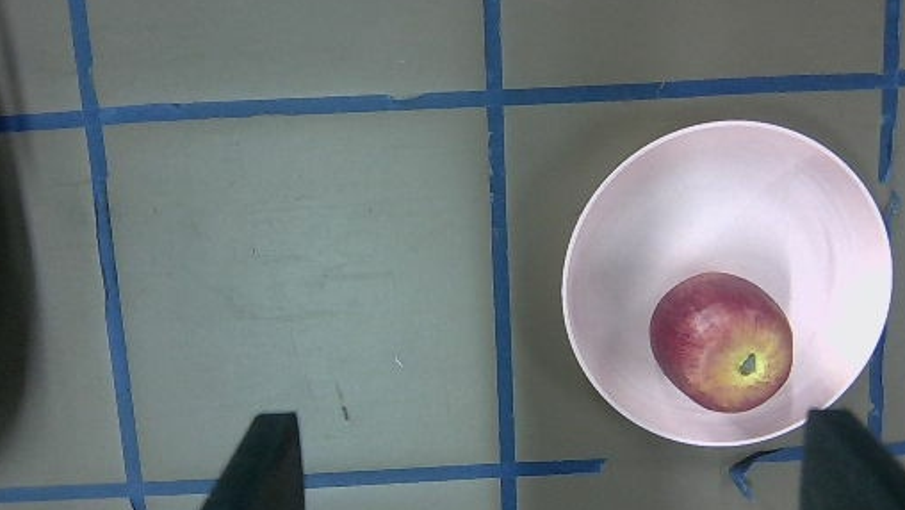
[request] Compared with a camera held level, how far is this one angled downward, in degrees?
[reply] 78
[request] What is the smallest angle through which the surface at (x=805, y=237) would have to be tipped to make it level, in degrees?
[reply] 8
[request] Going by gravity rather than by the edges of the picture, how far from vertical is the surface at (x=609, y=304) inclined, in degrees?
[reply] 74
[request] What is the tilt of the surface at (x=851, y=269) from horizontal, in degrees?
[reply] 40
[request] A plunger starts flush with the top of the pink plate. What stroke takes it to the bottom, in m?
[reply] 0.02
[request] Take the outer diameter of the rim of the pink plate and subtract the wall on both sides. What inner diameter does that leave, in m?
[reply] 0.19
